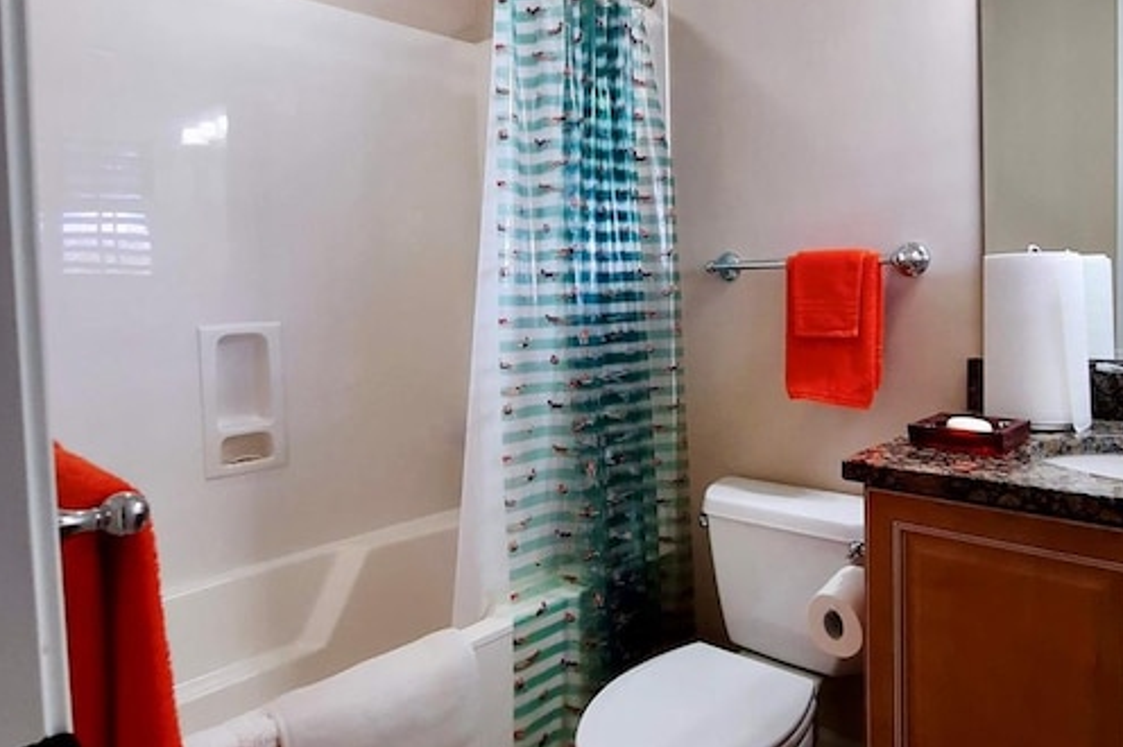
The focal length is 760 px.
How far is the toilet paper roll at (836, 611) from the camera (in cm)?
132.5
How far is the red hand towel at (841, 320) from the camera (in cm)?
162.8
